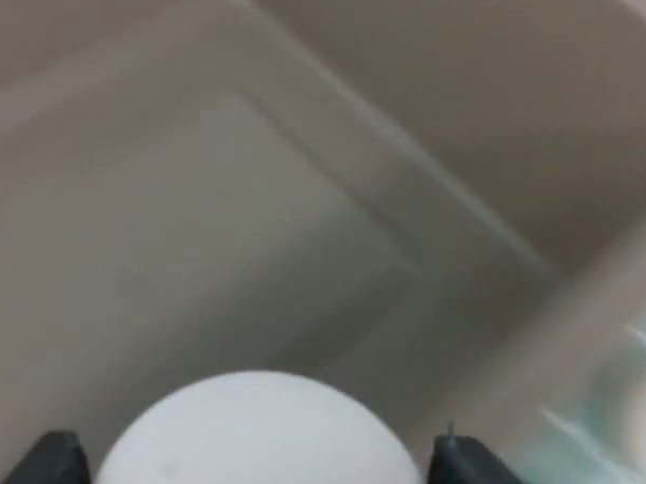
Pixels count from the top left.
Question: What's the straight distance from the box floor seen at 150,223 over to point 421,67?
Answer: 10.6 centimetres

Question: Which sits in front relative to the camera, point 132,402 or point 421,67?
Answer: point 132,402

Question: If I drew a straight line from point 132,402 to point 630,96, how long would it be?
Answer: 16.8 centimetres

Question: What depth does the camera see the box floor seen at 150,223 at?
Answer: 32.1 centimetres

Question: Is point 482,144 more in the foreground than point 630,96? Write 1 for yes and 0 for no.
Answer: 0

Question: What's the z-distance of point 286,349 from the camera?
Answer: 30.5 centimetres

